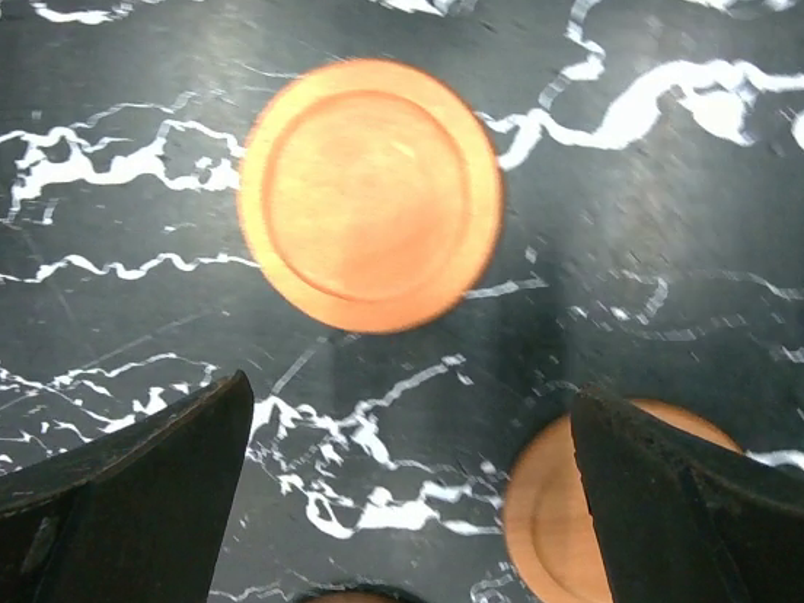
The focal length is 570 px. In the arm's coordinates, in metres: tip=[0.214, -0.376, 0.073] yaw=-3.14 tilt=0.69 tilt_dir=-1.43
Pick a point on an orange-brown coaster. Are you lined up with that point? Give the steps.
Orange-brown coaster: at (372, 192)
Spot straight below the gripper: (428, 345)
Gap right in the picture: about -0.018 m
Gap up in the picture: about 0.053 m
Picture right, in the arm's axes = (cos(yaw), sin(yaw)) = (cos(-3.14), sin(-3.14)) = (-1.000, -0.002)
Picture up, in the arm's axes = (-sin(yaw), cos(yaw)) = (0.002, -1.000)
Move = gap right * picture right + gap up * picture up = -0.018 * (-1.000, -0.002) + 0.053 * (0.002, -1.000) = (0.018, -0.053) m
Target = tip + move = (0.214, -0.376) + (0.018, -0.053) = (0.232, -0.429) m
Length of the move = sqrt(0.018^2 + (-0.053)^2) = 0.056 m
Lined up (within 0.02 m)? 0.056 >= 0.02, so no
